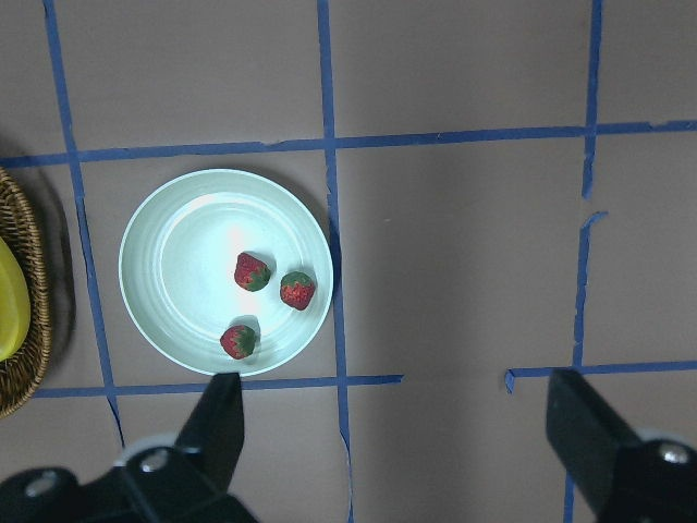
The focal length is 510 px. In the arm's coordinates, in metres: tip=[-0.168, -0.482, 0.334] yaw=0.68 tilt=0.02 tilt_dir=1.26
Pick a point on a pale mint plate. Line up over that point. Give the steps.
Pale mint plate: at (185, 236)
Where the gripper would land: (370, 233)
Error right in the image ≈ -0.175 m
Error up in the image ≈ 0.000 m
Image right, in the arm's axes = (cos(yaw), sin(yaw)) = (cos(0.68), sin(0.68)) = (0.778, 0.629)
Image up, in the arm's axes = (-sin(yaw), cos(yaw)) = (-0.629, 0.778)
Move = error right * image right + error up * image up = -0.175 * (0.778, 0.629) + 0.000 * (-0.629, 0.778) = (-0.136, -0.110) m
New position = tip + move = (-0.168, -0.482) + (-0.136, -0.110) = (-0.304, -0.592) m
Length of the move = sqrt((-0.136)^2 + (-0.110)^2) = 0.175 m
Lined up to begin with (within 0.02 m)? 0.175 >= 0.02, so no
